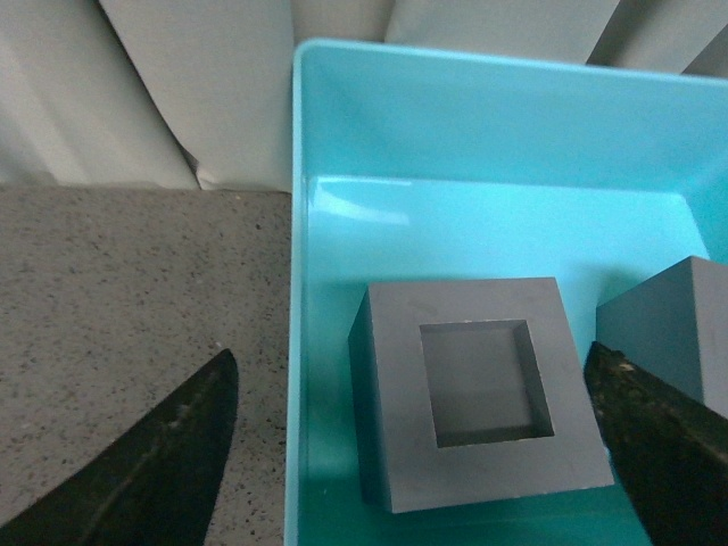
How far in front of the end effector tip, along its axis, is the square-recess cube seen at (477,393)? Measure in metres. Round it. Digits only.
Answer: 0.06
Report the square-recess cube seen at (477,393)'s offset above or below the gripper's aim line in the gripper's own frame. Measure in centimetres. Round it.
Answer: down 7
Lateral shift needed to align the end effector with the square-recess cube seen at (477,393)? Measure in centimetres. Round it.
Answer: right 4
